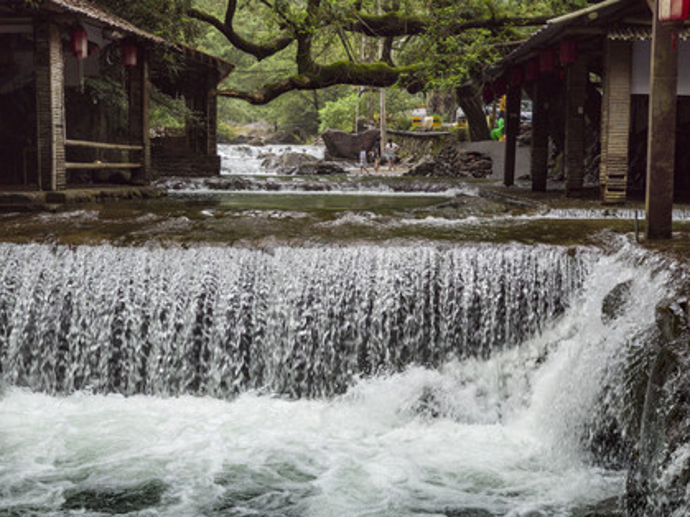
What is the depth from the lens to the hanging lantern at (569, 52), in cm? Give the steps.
Edges: (568, 39), (568, 64)
Actual size across the view ≈ 35.1 cm
Size in the image = 64 - 39 = 25 px
Focal length ≈ 870 px
Distance from the camera = focal length · actual size / size in the image = 870 · 35.1 / 25 = 1221.5 cm
